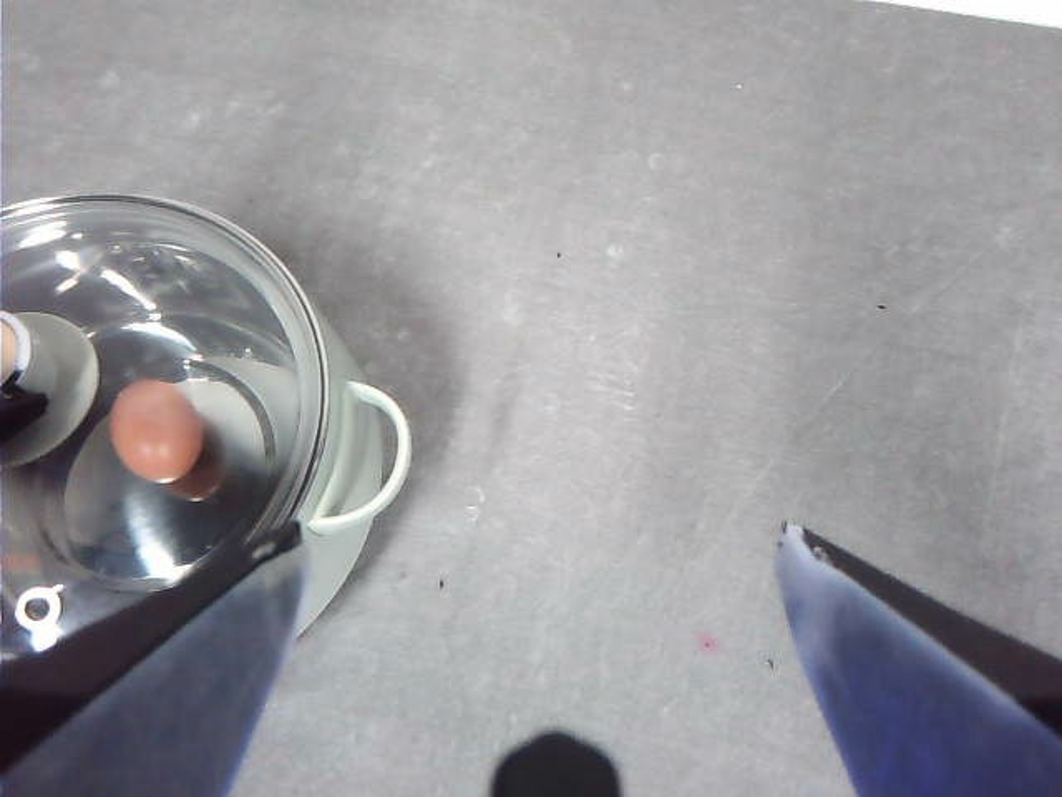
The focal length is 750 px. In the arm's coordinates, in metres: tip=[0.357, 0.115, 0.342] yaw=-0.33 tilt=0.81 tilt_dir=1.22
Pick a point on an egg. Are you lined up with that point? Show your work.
Egg: pixel (156, 427)
Where the gripper would land if it went straight down: (518, 680)
Offset right in the picture ≈ -0.189 m
Offset up in the picture ≈ 0.112 m
Picture right, in the arm's axes = (cos(yaw), sin(yaw)) = (cos(-0.33), sin(-0.33)) = (0.946, -0.324)
Picture up, in the arm's axes = (-sin(yaw), cos(yaw)) = (0.324, 0.946)
Move = offset right × picture right + offset up × picture up = -0.189 × (0.946, -0.324) + 0.112 × (0.324, 0.946) = (-0.143, 0.167) m
Target = tip + move = (0.357, 0.115) + (-0.143, 0.167) = (0.214, 0.282) m
Distance to move = √((-0.143)² + 0.167²) = 0.220 m
Lined up (within 0.02 m)? 0.220 ≥ 0.02, so no
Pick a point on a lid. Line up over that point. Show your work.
Lid: pixel (171, 369)
Where the gripper would land if it went straight down: (518, 680)
Offset right in the picture ≈ -0.210 m
Offset up in the picture ≈ 0.165 m
Picture right, in the arm's axes = (cos(yaw), sin(yaw)) = (cos(-0.33), sin(-0.33)) = (0.946, -0.324)
Picture up, in the arm's axes = (-sin(yaw), cos(yaw)) = (0.324, 0.946)
Move = offset right × picture right + offset up × picture up = -0.210 × (0.946, -0.324) + 0.165 × (0.324, 0.946) = (-0.145, 0.224) m
Target = tip + move = (0.357, 0.115) + (-0.145, 0.224) = (0.212, 0.339) m
Distance to move = √((-0.145)² + 0.224²) = 0.267 m
Lined up to begin with (within 0.02 m)? 0.267 ≥ 0.02, so no
